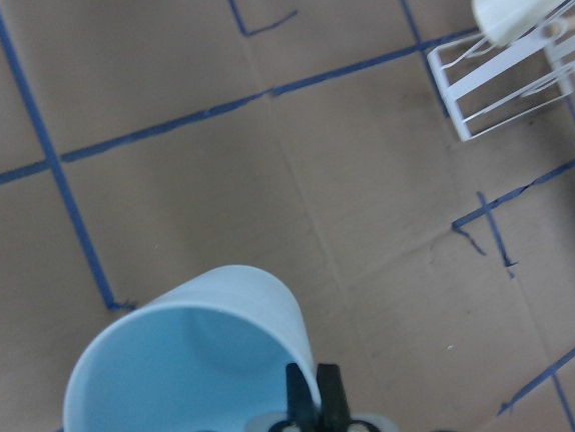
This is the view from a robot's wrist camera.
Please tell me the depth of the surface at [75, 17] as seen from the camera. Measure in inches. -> About 19.4 in
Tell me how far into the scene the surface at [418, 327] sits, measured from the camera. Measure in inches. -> About 22.7 in
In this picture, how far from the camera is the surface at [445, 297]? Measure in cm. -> About 59.9 cm
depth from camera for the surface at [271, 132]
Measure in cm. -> About 55.2 cm
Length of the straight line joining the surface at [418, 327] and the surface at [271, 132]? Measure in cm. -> About 29.9 cm
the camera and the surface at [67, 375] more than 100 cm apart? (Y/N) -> N
